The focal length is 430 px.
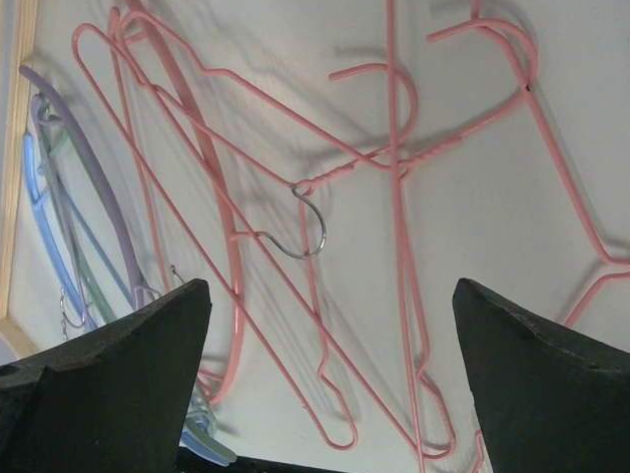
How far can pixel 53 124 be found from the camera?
1.461 feet

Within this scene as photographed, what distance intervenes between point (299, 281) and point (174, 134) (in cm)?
16.1

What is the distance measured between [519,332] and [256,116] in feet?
0.860

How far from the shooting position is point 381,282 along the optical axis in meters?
0.306

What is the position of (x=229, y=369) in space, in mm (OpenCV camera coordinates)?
(-82, 129, 425)

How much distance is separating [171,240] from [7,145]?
0.811ft

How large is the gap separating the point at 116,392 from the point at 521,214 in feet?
0.739

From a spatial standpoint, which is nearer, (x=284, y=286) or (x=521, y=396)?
(x=521, y=396)

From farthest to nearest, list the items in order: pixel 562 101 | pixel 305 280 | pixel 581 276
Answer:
pixel 305 280 → pixel 581 276 → pixel 562 101

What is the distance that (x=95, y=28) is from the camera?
347 millimetres

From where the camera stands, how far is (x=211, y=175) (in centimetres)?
34.9

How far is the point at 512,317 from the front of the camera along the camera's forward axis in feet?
0.336

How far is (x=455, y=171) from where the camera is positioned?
0.832 ft

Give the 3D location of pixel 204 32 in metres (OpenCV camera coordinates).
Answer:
(-0.080, -0.148, 0.316)

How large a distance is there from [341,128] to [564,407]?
0.234 m

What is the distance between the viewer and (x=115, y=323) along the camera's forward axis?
0.343 ft

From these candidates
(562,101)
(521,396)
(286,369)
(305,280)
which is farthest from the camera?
(286,369)

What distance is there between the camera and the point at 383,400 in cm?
34.1

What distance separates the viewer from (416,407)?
0.320 meters

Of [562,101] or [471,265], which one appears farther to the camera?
[471,265]

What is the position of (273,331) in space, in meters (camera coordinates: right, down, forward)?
(-0.036, 0.083, 0.381)

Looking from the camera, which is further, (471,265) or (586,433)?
(471,265)

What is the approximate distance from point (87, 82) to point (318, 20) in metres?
0.251
